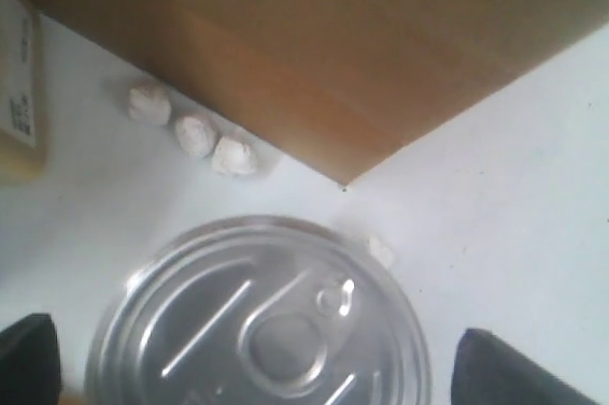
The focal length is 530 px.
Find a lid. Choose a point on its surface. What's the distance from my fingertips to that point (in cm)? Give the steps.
Where the fingertips would meet: pixel (261, 370), depth ≈ 12.0 cm
Lid: pixel (258, 378), depth ≈ 11.8 cm
Ahead = object depth - fingertip depth = 11.8 - 12.0 = -0.2 cm
Right of the fingertips ≈ 0.0 cm
Down from the fingertips ≈ 0.1 cm
Total distance = √(ahead² + right² + down²) = √((-0.2)² + 0.0² + 0.1²) = 0.2 cm
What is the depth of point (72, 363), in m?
0.230
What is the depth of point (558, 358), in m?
0.243
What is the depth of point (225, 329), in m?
0.118
